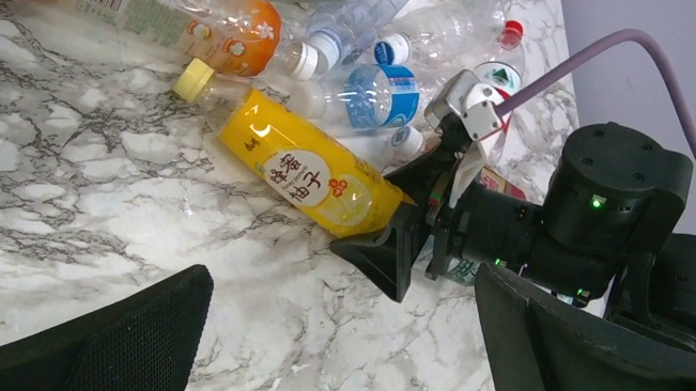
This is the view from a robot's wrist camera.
Operator: If a line-scan sensor read this frame column by column starting from the left edge, which would it capture first, the yellow bottle at (333, 186) or the marble?
Robot: the marble
Operator: Putting the yellow bottle at (333, 186) into the spot the marble currently occupies means moving it which way in the image, right or left?
Robot: left
